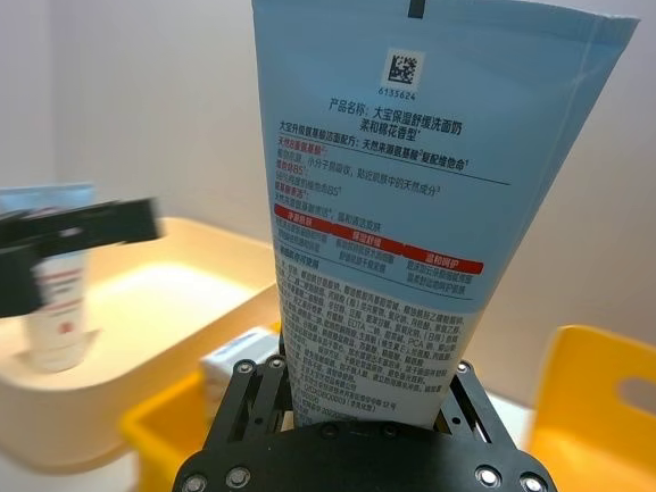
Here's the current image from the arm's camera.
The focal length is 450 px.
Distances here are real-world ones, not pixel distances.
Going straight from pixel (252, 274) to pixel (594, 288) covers 395 millimetres.
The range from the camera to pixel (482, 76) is 80 millimetres.
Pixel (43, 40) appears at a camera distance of 676 millimetres.
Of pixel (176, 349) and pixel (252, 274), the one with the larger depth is pixel (252, 274).
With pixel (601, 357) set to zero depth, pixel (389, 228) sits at -299 millimetres.
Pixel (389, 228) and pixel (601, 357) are 391 millimetres apart.
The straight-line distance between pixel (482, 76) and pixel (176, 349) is 336 millimetres.
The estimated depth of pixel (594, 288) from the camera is 419 millimetres.
